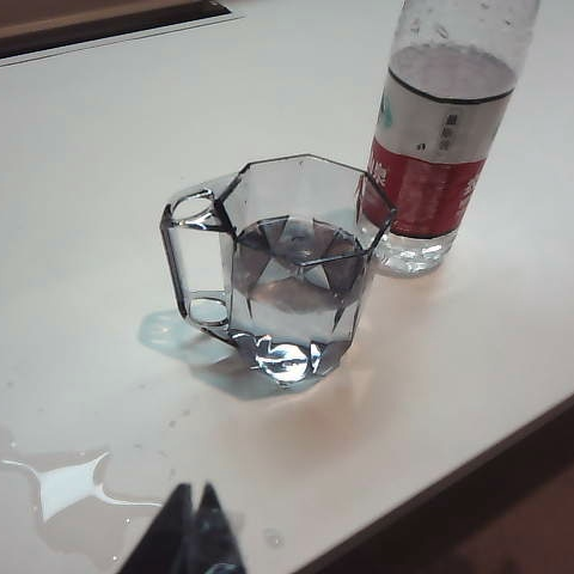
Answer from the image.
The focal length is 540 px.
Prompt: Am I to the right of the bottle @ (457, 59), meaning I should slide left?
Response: no

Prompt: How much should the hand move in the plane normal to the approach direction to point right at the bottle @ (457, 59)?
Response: 10.8 centimeters right / 4.8 centimeters up.

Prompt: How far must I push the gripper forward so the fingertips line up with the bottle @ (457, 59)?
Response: Approx. 22.1 centimeters.

